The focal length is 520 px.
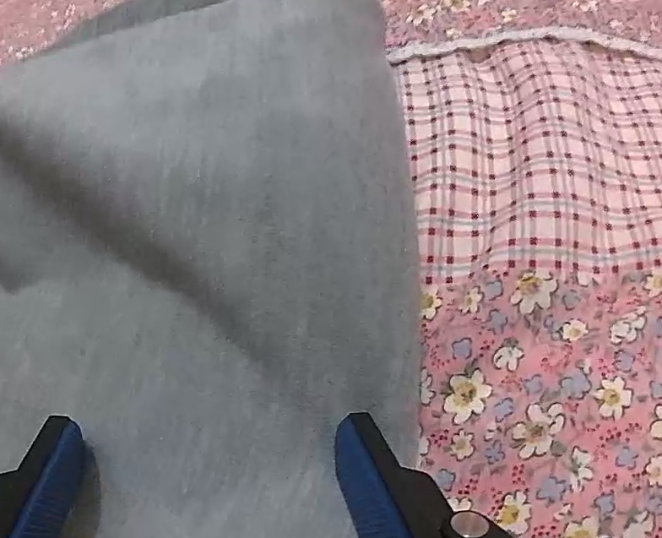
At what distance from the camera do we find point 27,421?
0.116 meters

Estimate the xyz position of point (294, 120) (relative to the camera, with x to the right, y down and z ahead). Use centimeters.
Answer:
(-0.8, -3.8, 13.1)

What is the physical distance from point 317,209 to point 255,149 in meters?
0.022

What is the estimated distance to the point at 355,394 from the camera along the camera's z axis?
0.371ft

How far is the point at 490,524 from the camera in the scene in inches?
2.94

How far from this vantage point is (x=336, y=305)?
11.9cm

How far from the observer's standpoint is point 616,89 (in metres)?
0.142

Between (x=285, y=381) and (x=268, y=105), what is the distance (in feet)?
0.230

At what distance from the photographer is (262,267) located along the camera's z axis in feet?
0.394

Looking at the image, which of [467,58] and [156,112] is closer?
[156,112]

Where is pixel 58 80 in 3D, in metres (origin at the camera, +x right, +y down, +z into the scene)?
(-0.082, -0.061, 0.140)

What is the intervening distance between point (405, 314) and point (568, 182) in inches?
2.29

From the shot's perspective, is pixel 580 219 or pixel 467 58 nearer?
pixel 580 219

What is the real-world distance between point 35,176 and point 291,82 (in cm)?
7.7

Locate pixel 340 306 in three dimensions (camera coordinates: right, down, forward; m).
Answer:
(0.002, 0.008, 0.119)

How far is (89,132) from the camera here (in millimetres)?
126

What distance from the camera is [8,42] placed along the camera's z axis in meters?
0.259

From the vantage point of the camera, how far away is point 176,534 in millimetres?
100

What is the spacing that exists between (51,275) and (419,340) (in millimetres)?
102

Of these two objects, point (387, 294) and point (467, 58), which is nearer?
point (387, 294)

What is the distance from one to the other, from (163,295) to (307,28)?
0.091m
